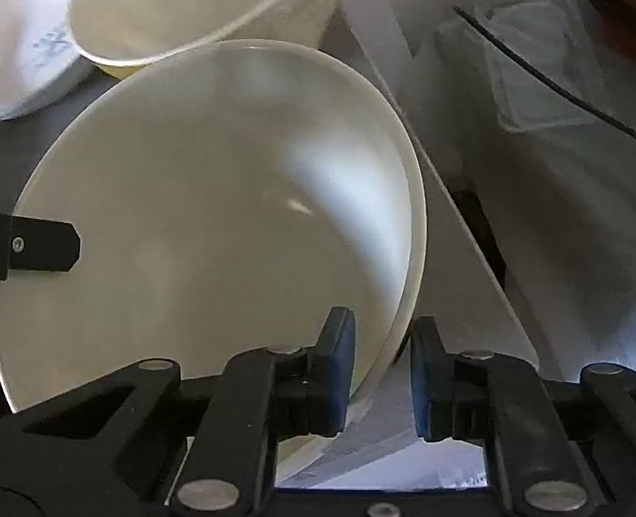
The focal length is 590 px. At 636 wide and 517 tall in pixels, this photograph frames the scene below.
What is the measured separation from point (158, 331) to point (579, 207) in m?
0.411

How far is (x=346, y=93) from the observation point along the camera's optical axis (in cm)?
16.6

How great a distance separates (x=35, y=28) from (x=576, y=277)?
504mm

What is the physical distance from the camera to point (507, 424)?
0.074 meters

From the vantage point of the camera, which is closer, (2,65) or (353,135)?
(353,135)

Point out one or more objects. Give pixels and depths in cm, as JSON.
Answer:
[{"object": "large white bowl", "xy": [208, 214], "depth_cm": 21.4}]

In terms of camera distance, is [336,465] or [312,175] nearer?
[312,175]

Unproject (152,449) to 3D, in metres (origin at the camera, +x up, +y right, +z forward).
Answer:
(-0.028, -0.024, 0.079)

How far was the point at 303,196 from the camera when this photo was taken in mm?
205

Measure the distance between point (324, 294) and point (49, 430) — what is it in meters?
0.131

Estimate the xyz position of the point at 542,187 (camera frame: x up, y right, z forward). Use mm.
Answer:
(64, 207, 516)

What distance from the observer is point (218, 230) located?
0.707ft

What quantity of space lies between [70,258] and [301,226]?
8.3 cm

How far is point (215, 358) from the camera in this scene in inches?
8.18

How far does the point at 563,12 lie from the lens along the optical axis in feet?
1.818

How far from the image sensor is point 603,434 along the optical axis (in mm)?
74

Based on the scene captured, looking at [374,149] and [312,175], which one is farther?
[312,175]

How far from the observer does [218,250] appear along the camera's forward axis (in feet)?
0.709
